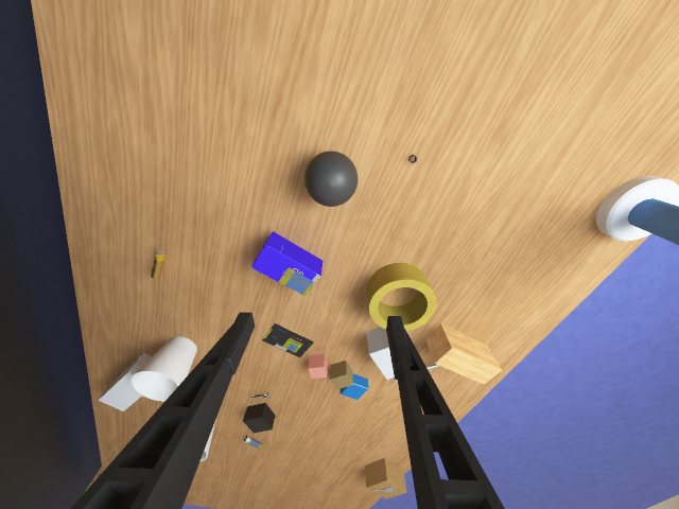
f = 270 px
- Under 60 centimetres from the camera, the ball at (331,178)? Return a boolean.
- True
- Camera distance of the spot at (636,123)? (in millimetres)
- 331 millimetres
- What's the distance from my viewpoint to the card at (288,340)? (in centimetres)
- 51.8 centimetres
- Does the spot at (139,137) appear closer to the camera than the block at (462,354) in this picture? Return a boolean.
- True
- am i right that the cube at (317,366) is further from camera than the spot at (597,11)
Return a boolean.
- True
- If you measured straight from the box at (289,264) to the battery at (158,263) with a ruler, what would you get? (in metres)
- 0.214 metres
